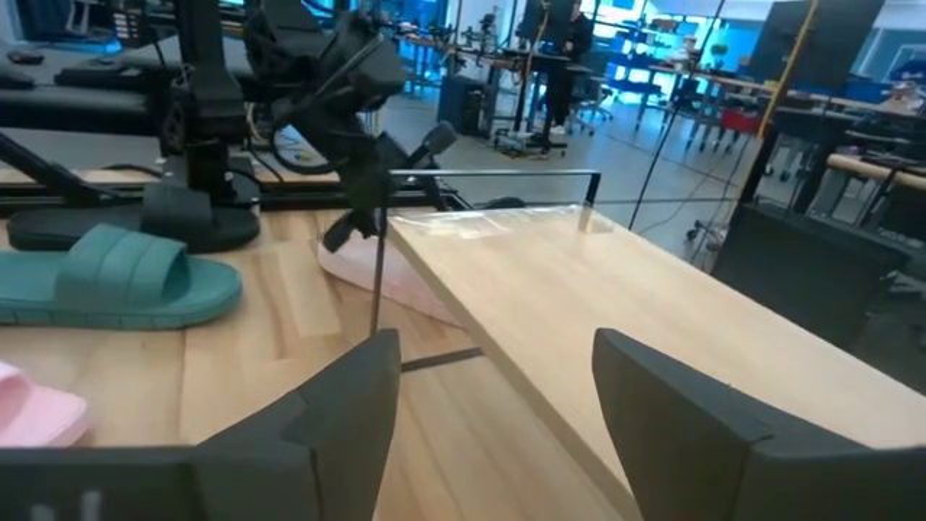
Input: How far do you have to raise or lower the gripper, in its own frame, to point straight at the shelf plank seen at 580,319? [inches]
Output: 2.6 inches down.
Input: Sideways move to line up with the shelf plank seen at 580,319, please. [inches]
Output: 2.2 inches to the right.
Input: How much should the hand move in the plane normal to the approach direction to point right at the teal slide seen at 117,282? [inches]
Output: 11.7 inches to the left; 3.8 inches down.
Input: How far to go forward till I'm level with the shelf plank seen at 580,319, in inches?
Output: Approximately 5.5 inches.
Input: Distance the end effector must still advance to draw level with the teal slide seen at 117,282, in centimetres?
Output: Approximately 26.3 centimetres.
